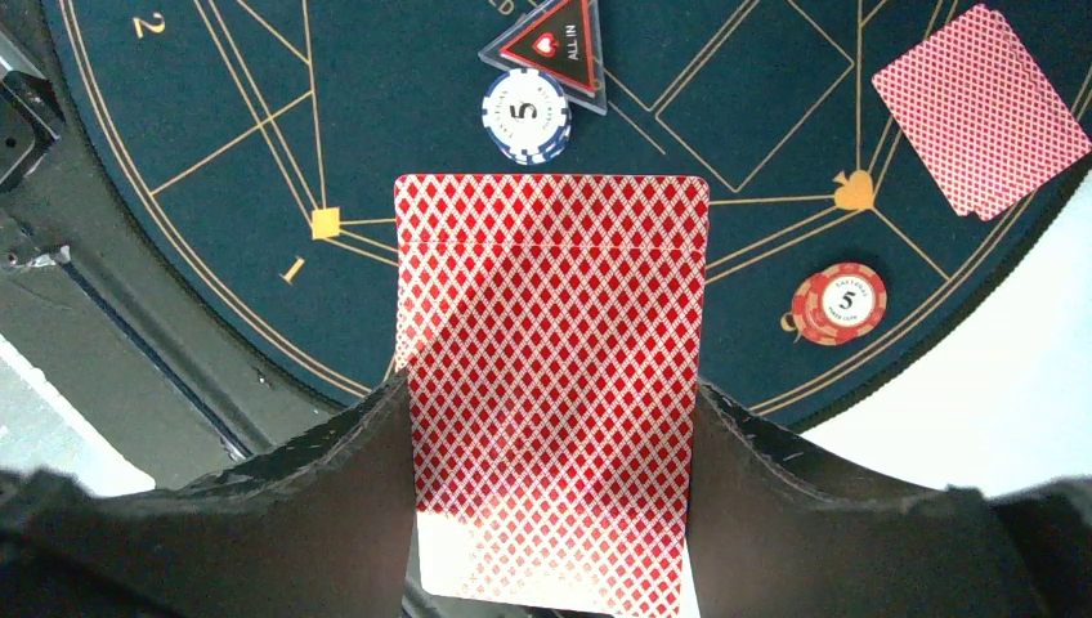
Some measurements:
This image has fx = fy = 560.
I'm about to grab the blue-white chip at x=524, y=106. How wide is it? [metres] approx. 0.042 meters
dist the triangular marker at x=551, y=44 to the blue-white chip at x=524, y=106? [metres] approx. 0.044 meters
